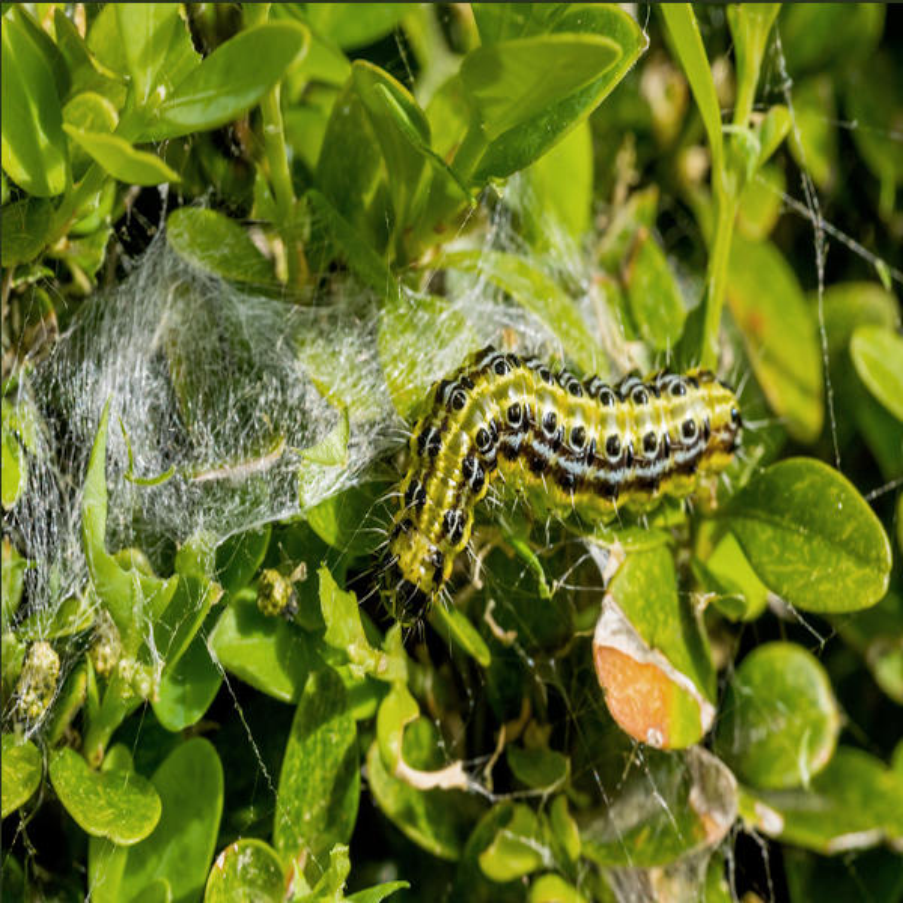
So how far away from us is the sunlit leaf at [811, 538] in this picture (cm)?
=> 12.1 cm.
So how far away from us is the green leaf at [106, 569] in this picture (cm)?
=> 9.9 cm.
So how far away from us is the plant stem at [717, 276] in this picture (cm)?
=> 12.4 cm.
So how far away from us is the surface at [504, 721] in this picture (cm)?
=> 12.1 cm.
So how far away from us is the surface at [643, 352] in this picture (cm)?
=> 13.5 cm.
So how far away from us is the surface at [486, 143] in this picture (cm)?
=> 10.5 cm.
